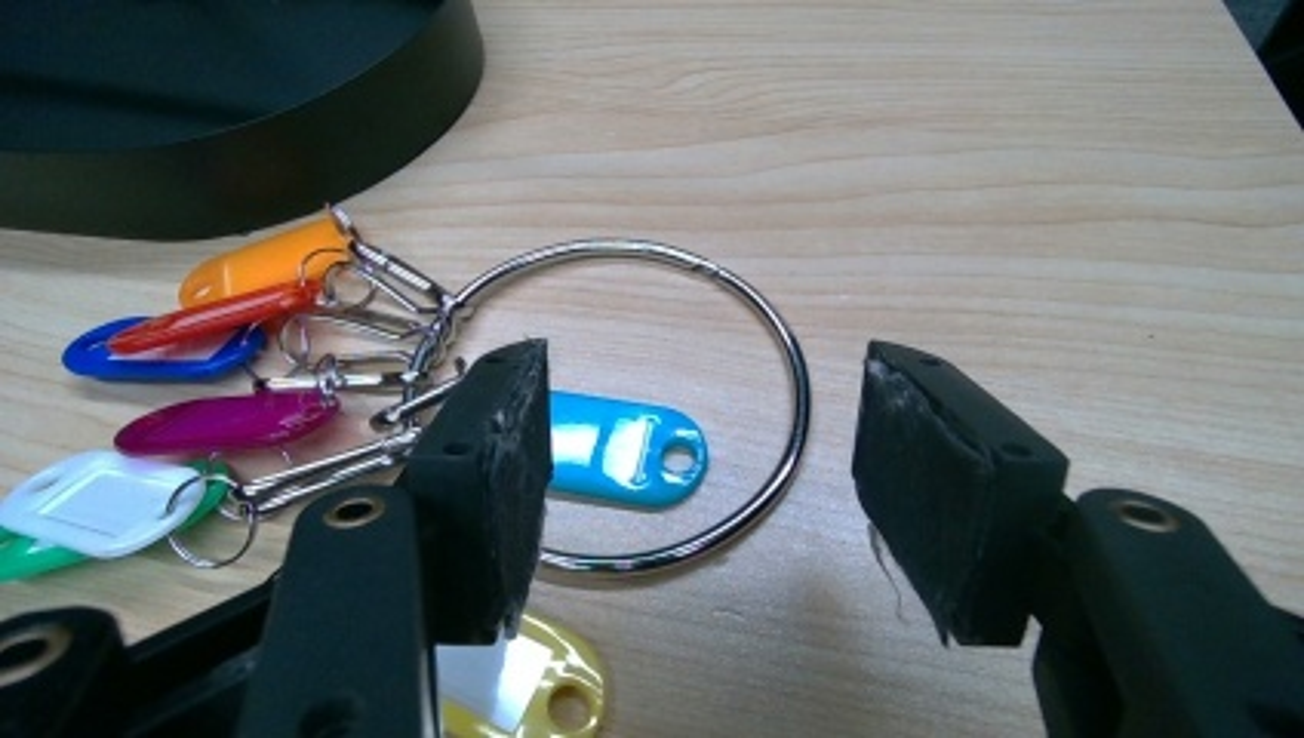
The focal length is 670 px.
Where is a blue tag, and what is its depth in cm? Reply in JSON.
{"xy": [622, 450], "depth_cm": 13.4}
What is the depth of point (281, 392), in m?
0.145
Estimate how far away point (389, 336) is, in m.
0.161
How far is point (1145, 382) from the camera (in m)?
0.140
